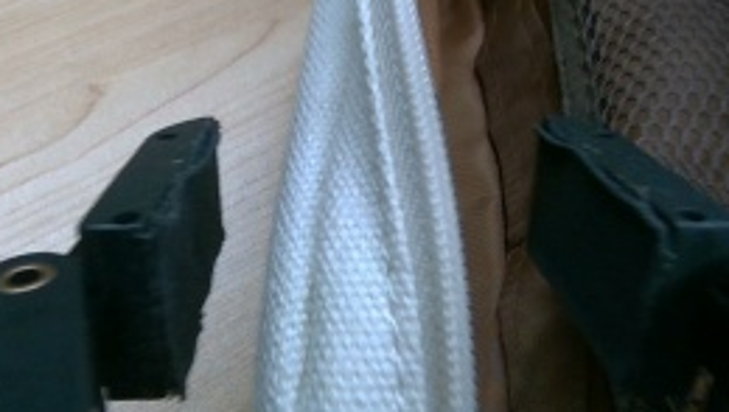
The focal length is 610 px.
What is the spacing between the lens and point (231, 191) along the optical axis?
17.0 centimetres

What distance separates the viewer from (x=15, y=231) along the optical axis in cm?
14.9

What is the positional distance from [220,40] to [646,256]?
15.8 cm

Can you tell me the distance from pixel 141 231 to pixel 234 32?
14.3 cm

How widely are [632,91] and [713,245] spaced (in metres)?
0.072

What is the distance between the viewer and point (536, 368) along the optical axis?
14.5cm

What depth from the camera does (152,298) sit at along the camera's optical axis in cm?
7.6

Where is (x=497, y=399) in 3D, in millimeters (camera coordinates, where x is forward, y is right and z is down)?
(153, 32, 47)

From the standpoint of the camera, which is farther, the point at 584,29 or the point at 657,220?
the point at 584,29

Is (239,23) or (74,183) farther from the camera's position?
(239,23)

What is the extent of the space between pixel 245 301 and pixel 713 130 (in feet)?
0.369

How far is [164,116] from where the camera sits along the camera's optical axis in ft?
0.580

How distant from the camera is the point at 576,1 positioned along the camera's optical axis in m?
0.158

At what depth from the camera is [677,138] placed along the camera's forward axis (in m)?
0.125

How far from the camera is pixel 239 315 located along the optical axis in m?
0.153

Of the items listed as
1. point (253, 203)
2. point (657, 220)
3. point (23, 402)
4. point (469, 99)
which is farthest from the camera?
point (469, 99)

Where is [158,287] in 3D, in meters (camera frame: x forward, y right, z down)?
(0.076, -0.026, 0.010)

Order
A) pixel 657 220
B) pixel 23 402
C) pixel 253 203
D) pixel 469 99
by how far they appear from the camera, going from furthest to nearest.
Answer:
1. pixel 469 99
2. pixel 253 203
3. pixel 657 220
4. pixel 23 402

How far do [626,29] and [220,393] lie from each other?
0.429 feet

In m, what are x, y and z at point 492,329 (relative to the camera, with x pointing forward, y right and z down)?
(0.161, 0.033, 0.032)

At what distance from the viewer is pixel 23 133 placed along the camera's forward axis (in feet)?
0.536

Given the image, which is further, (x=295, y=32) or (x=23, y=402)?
(x=295, y=32)

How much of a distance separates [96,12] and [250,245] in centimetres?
9.7
